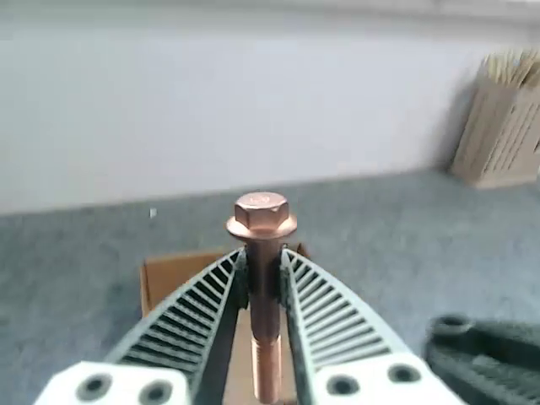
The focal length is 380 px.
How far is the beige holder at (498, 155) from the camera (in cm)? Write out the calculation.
True size ≈ 16.5 cm
Opposite edges: (491, 187), (512, 86)
Size in the image = √((512 − 491)² + (187 − 86)²) = 103 px
Distance = focal length × true size ÷ size in the image = 380 × 16.5 ÷ 103 = 60.9 cm
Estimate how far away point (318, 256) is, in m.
0.449
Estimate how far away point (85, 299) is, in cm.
36.6
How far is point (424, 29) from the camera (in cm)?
51.3
